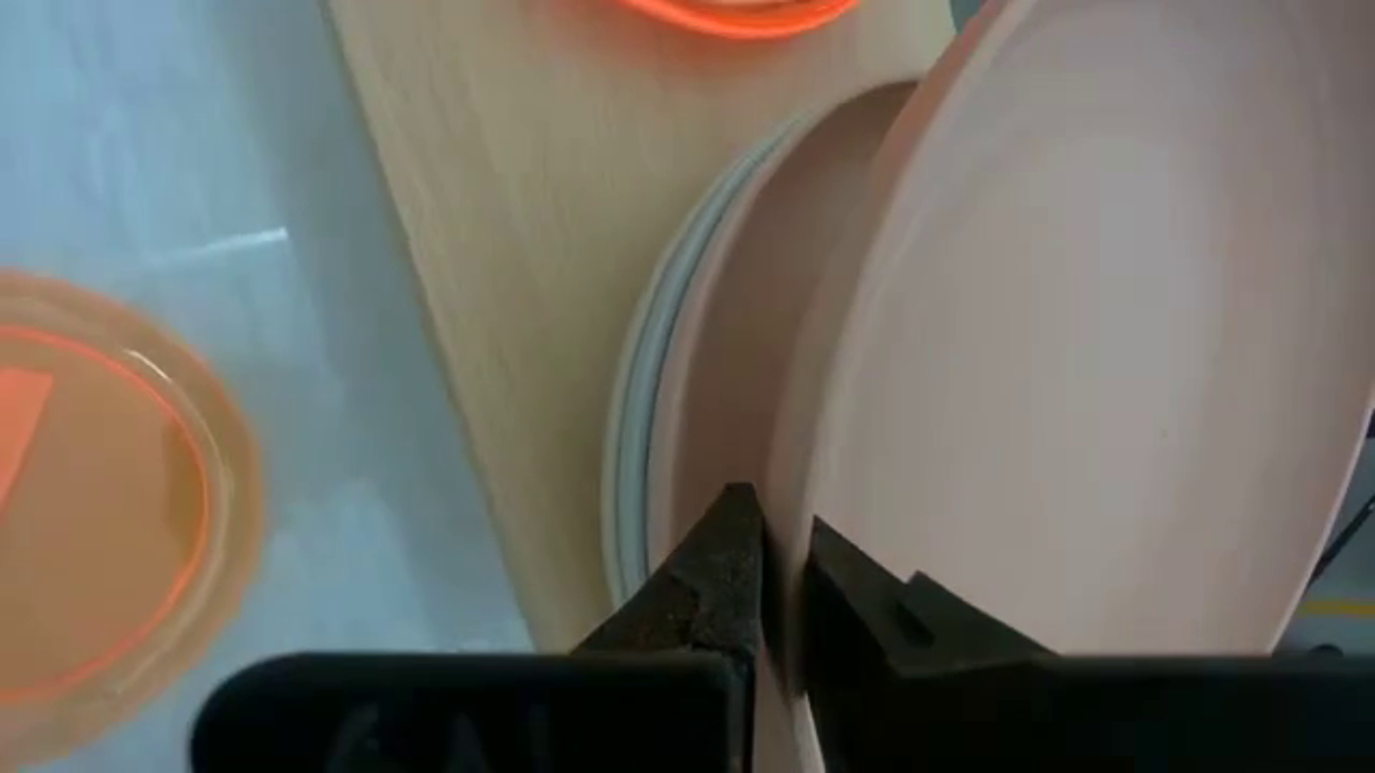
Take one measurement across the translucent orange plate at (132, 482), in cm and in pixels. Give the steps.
True size: about 13.6 cm
Edge pixels: (131, 312), (131, 711)
Size in pixels = 711 - 312 = 399 px
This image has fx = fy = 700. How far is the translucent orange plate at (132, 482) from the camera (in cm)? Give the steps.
Distance = focal length * true size / size in pixels = 700 * 13.6 / 399 = 23.9 cm
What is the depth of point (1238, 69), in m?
0.139
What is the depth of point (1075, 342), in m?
0.143
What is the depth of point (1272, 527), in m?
0.177
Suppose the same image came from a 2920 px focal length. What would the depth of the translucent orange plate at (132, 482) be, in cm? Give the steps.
Distance = focal length * true size / size in pixels = 2920 * 13.6 / 399 = 99.5 cm
